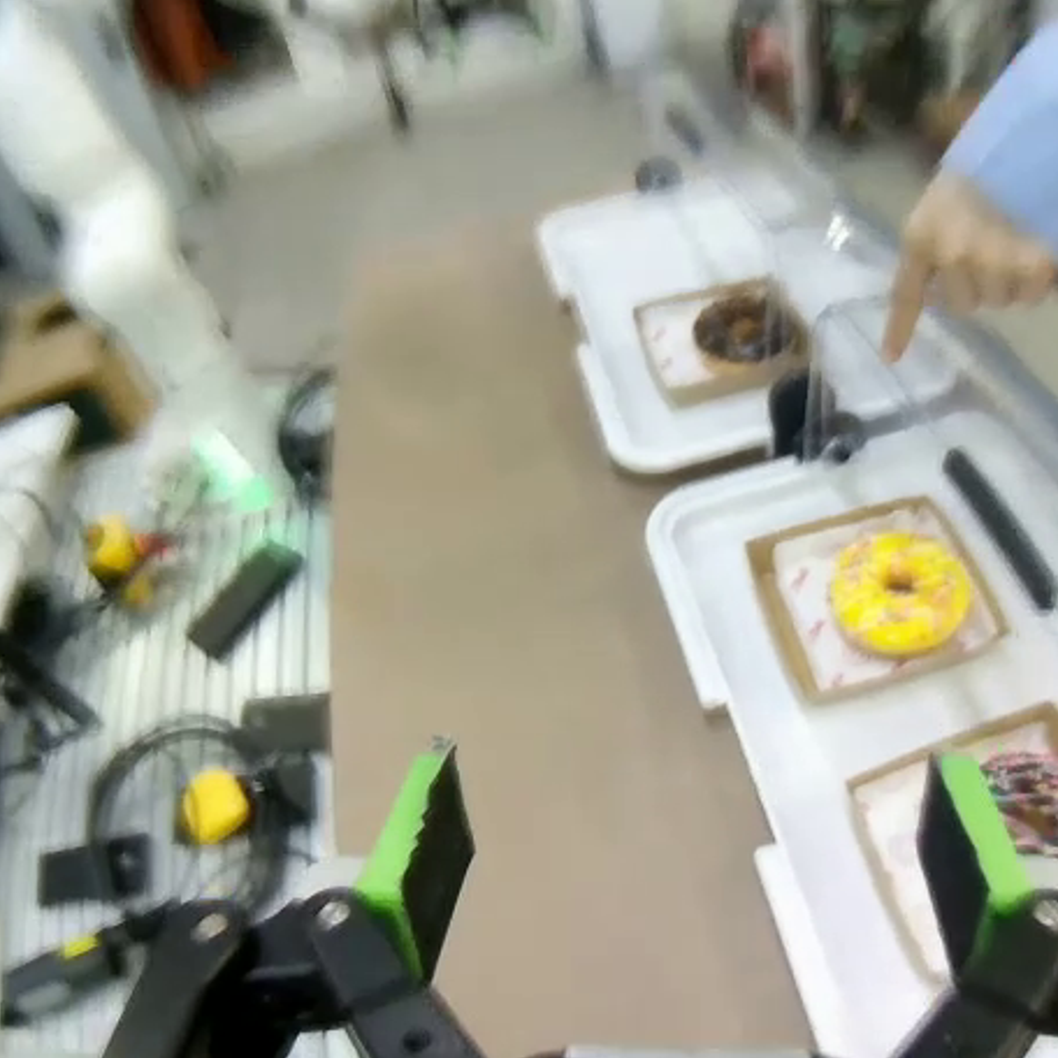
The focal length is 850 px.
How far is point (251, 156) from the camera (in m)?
3.62
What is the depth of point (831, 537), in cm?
58.6
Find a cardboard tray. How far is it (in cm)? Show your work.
Position in the image: (762, 551)
Edge pixels: (772, 628), (975, 564)
Size in pixels = √((975 - 772)² + (628 - 564)²) = 213 px
Physical size ≈ 14.6 cm
Distance = focal length × physical size / size in pixels = 850 × 14.6 / 213 = 58.3 cm
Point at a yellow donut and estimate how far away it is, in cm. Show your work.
Position in the image: (901, 590)
Edge pixels: (832, 584), (969, 607)
Size in pixels = √((969 - 832)² + (607 - 584)²) = 139 px
Physical size ≈ 9.3 cm
Distance = focal length × physical size / size in pixels = 850 × 9.3 / 139 = 56.9 cm
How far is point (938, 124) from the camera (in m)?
2.82
